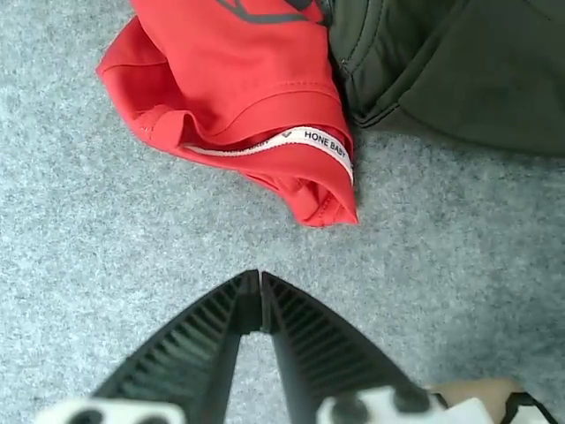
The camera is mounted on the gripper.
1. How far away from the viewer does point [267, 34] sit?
Roughly 19.3 cm.
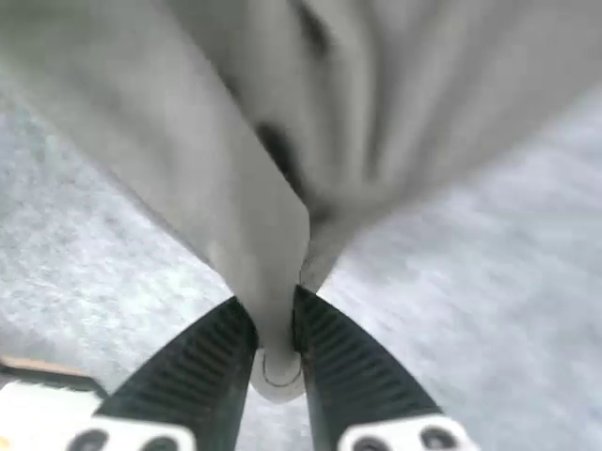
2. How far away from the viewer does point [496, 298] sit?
Roughly 18.3 cm.
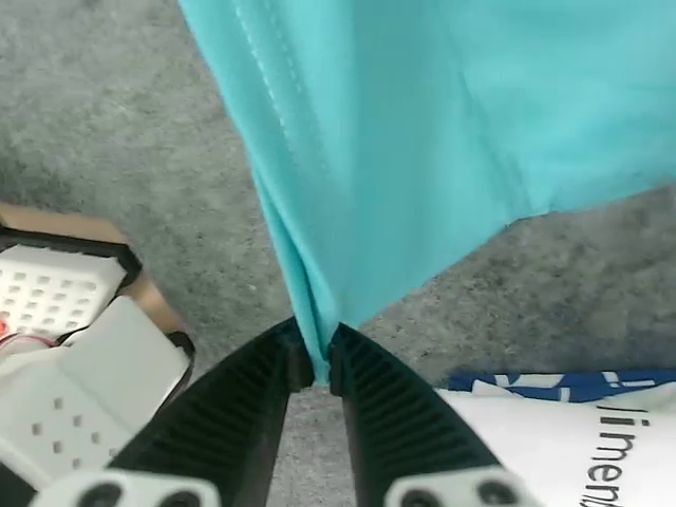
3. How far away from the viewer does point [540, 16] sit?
Roughly 15.0 cm.
